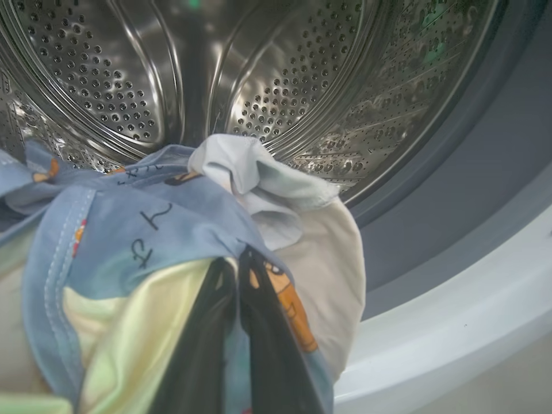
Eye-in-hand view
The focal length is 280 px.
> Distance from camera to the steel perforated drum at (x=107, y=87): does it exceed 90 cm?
no
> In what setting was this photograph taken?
The photograph was taken at the opening of a front-loading laundry machine.
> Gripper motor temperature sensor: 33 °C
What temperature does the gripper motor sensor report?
33 °C
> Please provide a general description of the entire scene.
A dark two-jawed gripper is at a bundle of fabric that includes blue printed, pale yellow and off-white pieces. Behind the bundle is a shiny metal drum with many small holes, surrounded by a grey ring and a white outer rim.
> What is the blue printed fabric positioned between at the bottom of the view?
The dark gripper jaws
